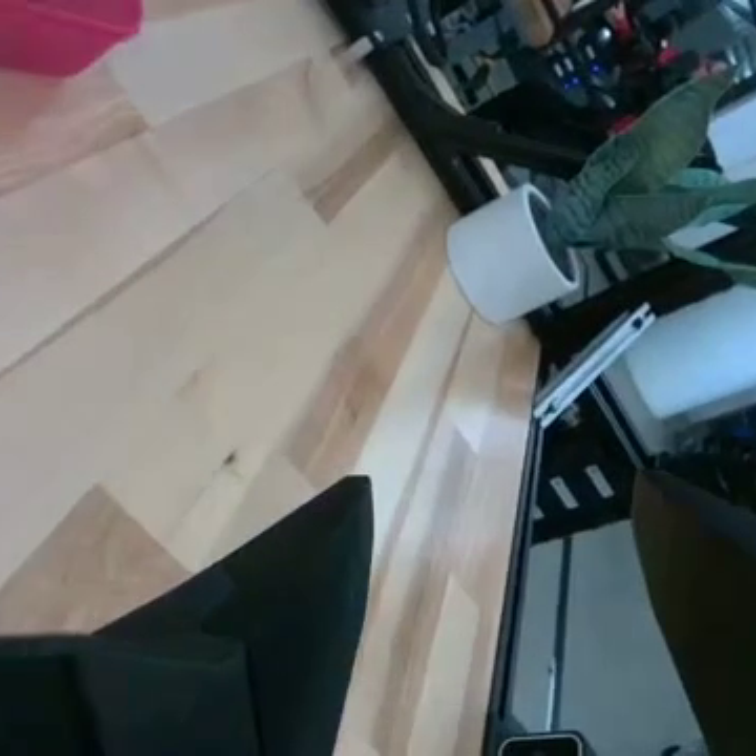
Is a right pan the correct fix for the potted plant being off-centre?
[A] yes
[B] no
A
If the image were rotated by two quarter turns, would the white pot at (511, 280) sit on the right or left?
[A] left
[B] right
A
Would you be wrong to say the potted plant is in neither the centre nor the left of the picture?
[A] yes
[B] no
B
